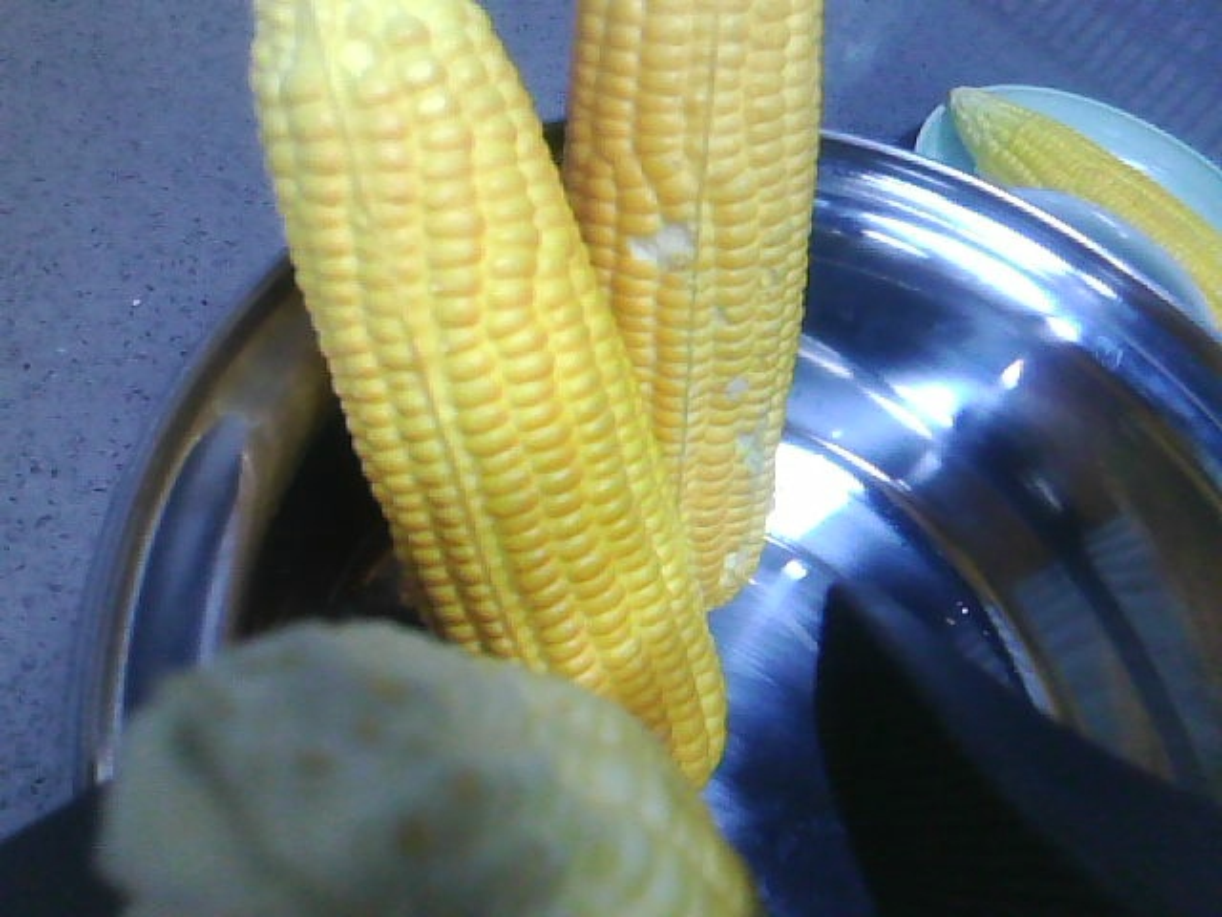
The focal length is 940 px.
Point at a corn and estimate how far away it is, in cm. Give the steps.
Pixel: (482, 371)
Edges: (351, 436), (622, 343)
Span in pixels = sqrt((622 - 351)^2 + (436 - 343)^2) = 287 px
True span ≈ 4.7 cm
Distance from the camera = focal length * true span / span in pixels = 940 * 4.7 / 287 = 15.4 cm
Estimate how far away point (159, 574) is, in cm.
13.7
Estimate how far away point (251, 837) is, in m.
0.080
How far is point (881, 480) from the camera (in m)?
0.255
